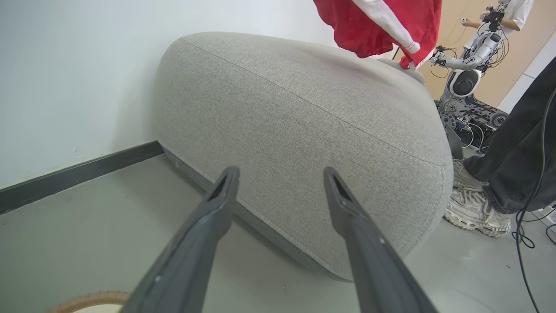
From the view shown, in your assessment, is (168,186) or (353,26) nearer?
(353,26)

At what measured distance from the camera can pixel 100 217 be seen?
381mm

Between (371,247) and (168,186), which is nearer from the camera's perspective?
(371,247)

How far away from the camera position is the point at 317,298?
409 mm

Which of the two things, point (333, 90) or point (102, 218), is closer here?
point (333, 90)

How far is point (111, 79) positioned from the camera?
37.8cm

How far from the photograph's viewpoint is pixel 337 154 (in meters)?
0.272

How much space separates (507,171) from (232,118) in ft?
2.832

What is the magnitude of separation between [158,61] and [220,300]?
480mm

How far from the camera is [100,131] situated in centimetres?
41.2

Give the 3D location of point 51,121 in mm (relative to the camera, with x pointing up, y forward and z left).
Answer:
(76, 334, 391)

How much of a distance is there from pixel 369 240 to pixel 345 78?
0.331m

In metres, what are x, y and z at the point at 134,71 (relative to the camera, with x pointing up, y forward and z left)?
(0.187, 0.401, 0.289)

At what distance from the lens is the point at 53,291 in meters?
0.274

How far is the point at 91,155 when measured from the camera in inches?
16.51

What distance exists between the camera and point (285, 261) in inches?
17.48

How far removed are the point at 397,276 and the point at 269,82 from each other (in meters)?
0.296

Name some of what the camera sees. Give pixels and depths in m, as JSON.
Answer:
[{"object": "seat", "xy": [304, 113], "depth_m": 0.286}]
